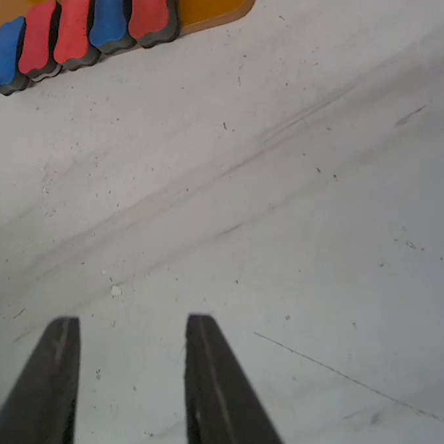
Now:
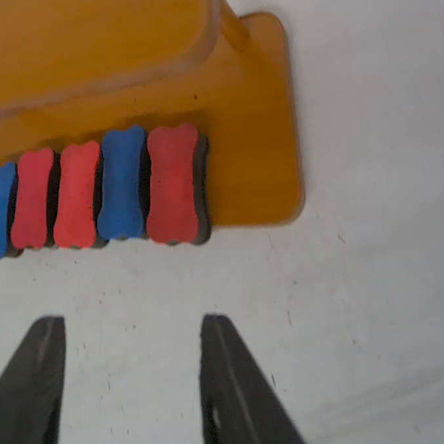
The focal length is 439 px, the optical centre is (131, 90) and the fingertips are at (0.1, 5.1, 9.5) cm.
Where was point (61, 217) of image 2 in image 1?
[60, 41]
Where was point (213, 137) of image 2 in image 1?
out of view
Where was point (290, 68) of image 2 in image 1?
out of view
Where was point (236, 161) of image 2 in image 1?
out of view
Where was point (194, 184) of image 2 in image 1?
out of view
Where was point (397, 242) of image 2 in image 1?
[323, 10]
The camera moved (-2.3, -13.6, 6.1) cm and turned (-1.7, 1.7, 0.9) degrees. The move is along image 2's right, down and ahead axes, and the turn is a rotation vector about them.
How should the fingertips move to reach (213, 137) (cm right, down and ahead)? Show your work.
Same point in image 1: out of view, so can't triangulate
Depth: about 30.0 cm
Right of the camera: about 5.6 cm
Down from the camera: about 2.9 cm
Offset = (right, down, depth) - fingertips = (5.6, 2.9, 30.0) - (0.1, 5.1, 9.5) = (5.5, -2.2, 20.5) cm
Between the fingers? no
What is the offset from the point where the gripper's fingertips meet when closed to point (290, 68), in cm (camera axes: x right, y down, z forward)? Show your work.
Same point in image 1: out of view, so can't triangulate
Depth: about 29.6 cm
Right of the camera = (x - centre x) * depth / focal length = (290 - 131) * 29.6 / 439 = 10.7 cm
Down from the camera = (y - centre y) * depth / focal length = (68 - 90) * 29.6 / 439 = -1.5 cm
Offset = (right, down, depth) - fingertips = (10.7, -1.5, 29.6) - (0.1, 5.1, 9.5) = (10.6, -6.6, 20.1) cm
Between the fingers? no
